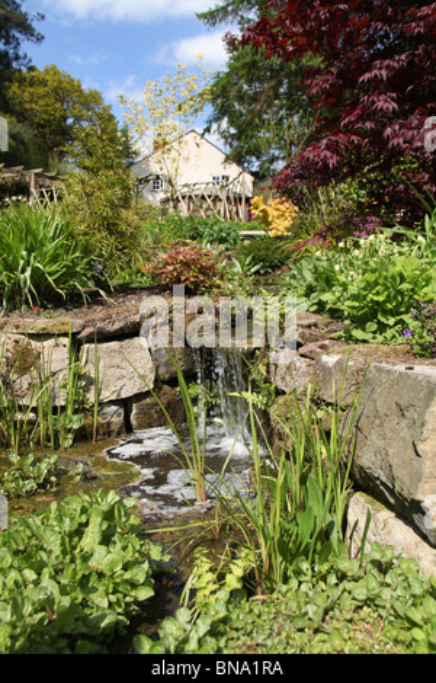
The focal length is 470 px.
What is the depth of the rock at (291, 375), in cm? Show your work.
Edges: (289, 350), (289, 393)
True span ≈ 28.9 cm
Span in the image = 393 - 350 = 43 px
Distance = focal length × true span / span in the image = 470 × 28.9 / 43 = 315.9 cm
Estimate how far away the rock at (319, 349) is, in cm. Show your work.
Edges: (299, 356), (339, 341)
True span ≈ 27.1 cm
Span in the image = √((339 - 299)² + (356 - 341)²) = 43 px
Distance = focal length × true span / span in the image = 470 × 27.1 / 43 = 296.2 cm
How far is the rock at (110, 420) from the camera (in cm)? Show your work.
Edges: (110, 403), (110, 437)
True span ≈ 27.5 cm
Span in the image = 437 - 403 = 34 px
Distance = focal length × true span / span in the image = 470 × 27.5 / 34 = 380.1 cm
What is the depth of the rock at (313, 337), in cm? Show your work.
Edges: (297, 336), (326, 336)
True span ≈ 20.9 cm
Span in the image = 326 - 297 = 29 px
Distance = focal length × true span / span in the image = 470 × 20.9 / 29 = 338.7 cm
